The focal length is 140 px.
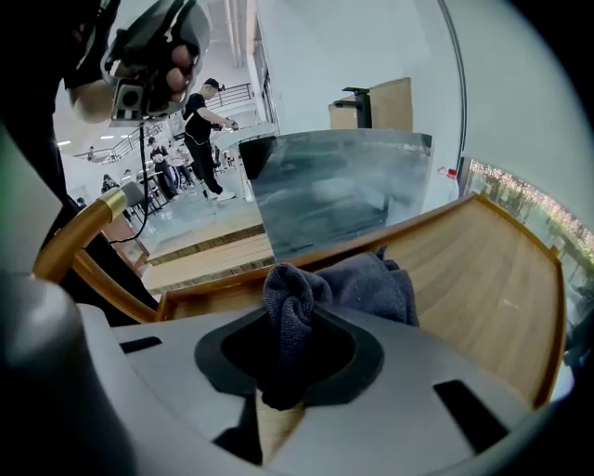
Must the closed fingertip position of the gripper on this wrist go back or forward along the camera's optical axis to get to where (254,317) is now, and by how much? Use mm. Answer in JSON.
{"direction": "back", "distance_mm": 31}

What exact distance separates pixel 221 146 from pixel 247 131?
322mm

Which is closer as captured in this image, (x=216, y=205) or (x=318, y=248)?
(x=318, y=248)

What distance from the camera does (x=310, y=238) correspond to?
335mm

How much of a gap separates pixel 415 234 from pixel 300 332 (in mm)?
192

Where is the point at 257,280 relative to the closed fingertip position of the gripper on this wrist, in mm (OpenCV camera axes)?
(-33, -3, 33)

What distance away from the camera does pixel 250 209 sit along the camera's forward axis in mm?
1535

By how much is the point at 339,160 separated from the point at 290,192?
4.64 inches

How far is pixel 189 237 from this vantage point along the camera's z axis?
1.318 meters

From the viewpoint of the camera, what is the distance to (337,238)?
0.358 meters

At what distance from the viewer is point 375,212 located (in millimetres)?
348

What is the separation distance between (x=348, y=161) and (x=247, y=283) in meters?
0.281

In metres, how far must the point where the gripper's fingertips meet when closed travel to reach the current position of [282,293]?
0.019

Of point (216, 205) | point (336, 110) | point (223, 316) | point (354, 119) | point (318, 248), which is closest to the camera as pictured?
point (223, 316)

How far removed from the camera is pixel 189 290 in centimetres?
13.1

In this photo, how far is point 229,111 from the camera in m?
3.750

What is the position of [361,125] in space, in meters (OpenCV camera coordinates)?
(0.260, -0.418, 0.440)

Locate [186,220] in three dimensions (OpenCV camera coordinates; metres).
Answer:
(-1.523, -0.166, 1.662)

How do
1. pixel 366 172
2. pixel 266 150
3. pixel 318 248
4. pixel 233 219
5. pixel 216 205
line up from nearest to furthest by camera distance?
pixel 266 150 < pixel 366 172 < pixel 318 248 < pixel 233 219 < pixel 216 205

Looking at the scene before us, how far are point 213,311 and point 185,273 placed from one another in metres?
1.297

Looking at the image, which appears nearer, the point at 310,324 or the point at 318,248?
the point at 310,324

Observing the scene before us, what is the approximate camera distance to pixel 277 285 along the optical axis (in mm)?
94

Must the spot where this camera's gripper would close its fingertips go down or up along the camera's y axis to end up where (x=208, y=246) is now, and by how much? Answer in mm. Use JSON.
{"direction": "down", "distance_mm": 85}

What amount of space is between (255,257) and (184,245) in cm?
82.6

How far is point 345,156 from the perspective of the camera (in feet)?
0.822

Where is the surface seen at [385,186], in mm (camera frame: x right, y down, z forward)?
(231, -118, 312)

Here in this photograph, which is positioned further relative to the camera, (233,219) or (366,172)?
(233,219)
